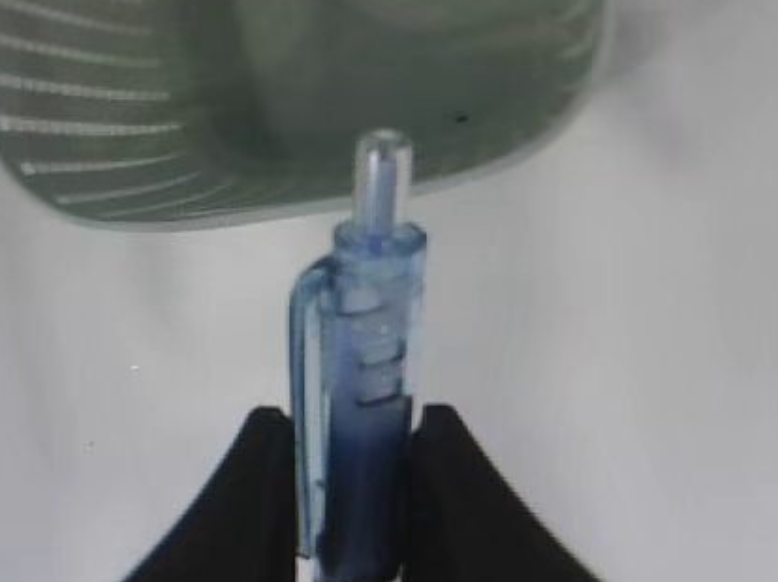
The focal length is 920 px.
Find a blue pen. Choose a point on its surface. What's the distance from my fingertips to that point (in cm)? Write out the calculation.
Where the fingertips would meet: pixel (346, 434), depth ≈ 12.1 cm
Blue pen: pixel (357, 303), depth ≈ 10.0 cm
Forward = object depth − fingertip depth = 10.0 − 12.1 = -2.1 cm
Right of the fingertips ≈ 0.1 cm
Down from the fingertips ≈ -1.9 cm
Total distance = √(forward² + right² + down²) = √((-2.1)² + 0.1² + (-1.9)²) = 2.8 cm
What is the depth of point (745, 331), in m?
0.262
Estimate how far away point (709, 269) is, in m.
0.264
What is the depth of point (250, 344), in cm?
30.0
